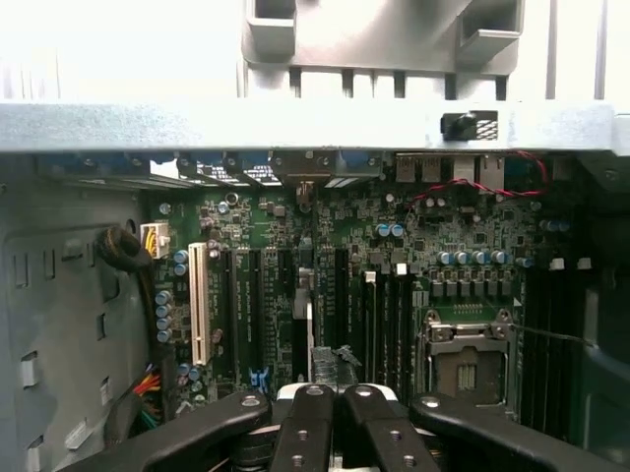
**Question:** camera to pixel [506, 212] longer than camera to pixel [62, 417]?
A. Yes
B. No
**Answer:** A. Yes

**Question:** What's the z-distance of pixel [454, 258] from the camera?
A. 19.4 inches
B. 11.2 inches
**Answer:** B. 11.2 inches

**Question:** which is deeper pixel [460, 403] or pixel [423, 263]
A. pixel [460, 403]
B. pixel [423, 263]
**Answer:** B. pixel [423, 263]

**Question:** What depth does the camera see pixel [254, 296] at?
A. 30.6 inches
B. 50.8 inches
C. 11.1 inches
D. 18.5 inches
**Answer:** C. 11.1 inches

**Question:** Say how far pixel [62, 417] is from pixel [254, 296].
A. 2.1 inches
B. 1.3 inches
C. 3.3 inches
D. 5.2 inches
**Answer:** D. 5.2 inches

**Question:** More than 7 inches between the camera and pixel [183, 331]?
A. Yes
B. No
**Answer:** A. Yes

